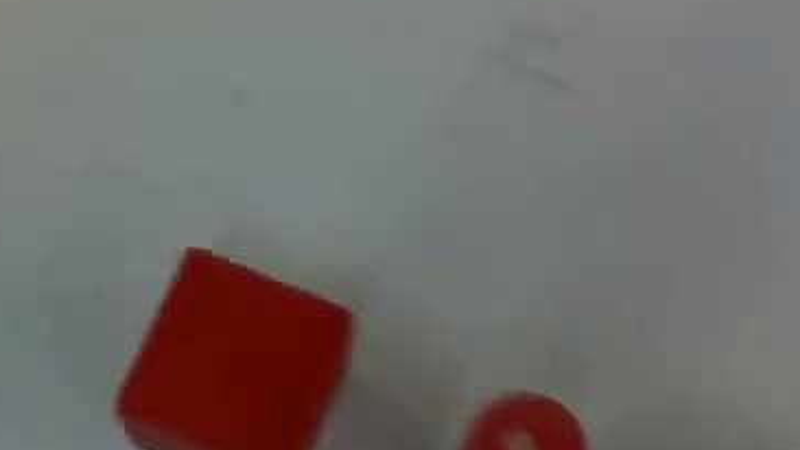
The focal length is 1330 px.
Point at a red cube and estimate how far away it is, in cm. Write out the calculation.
Location: (239, 370)
Endpoints: (147, 337), (325, 415)
Span in pixels = sqrt((325 - 147)^2 + (415 - 337)^2) = 194 px
Physical span: about 5.0 cm
Depth = focal length * physical span / span in pixels = 1330 * 5.0 / 194 = 34.3 cm
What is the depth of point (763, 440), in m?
0.379
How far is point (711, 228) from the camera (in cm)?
39.6
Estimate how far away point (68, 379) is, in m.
0.396
